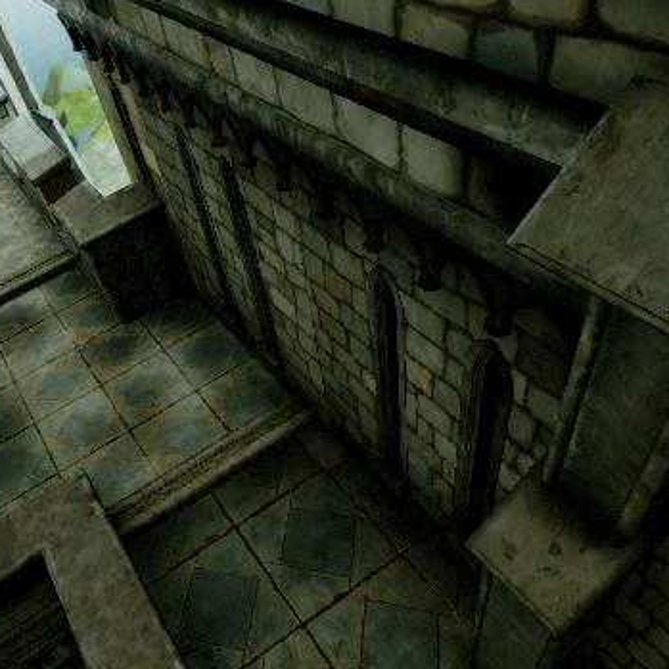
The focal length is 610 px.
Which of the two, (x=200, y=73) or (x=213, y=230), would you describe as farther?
(x=213, y=230)

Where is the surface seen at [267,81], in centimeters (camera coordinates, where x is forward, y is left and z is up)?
(387, 44, 150)

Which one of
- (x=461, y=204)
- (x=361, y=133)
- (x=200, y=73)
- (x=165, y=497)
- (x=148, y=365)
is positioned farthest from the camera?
(x=148, y=365)

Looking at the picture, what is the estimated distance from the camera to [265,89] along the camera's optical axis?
12.9ft

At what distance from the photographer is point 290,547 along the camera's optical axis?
619cm

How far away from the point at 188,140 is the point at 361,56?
12.5ft

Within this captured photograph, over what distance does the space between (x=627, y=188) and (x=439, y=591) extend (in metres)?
4.78

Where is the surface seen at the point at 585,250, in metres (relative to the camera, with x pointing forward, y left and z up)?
(1.93, -0.71, 0.23)

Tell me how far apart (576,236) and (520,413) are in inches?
81.3

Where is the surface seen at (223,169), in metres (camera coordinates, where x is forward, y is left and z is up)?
(5.81, 1.07, 1.50)

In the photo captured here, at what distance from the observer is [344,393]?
6139 millimetres

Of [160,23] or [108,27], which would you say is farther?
[108,27]

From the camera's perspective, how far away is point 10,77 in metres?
25.3

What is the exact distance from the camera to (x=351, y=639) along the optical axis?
18.0ft

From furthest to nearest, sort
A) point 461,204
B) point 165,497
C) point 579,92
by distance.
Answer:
1. point 165,497
2. point 461,204
3. point 579,92

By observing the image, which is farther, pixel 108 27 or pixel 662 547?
pixel 108 27

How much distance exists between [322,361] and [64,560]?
3.23 meters

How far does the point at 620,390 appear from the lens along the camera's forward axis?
104 inches

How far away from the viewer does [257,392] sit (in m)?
7.67

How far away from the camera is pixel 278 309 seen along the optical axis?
21.3ft

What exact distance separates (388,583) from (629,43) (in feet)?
16.5

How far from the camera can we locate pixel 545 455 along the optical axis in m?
3.45

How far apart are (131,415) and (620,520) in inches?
240
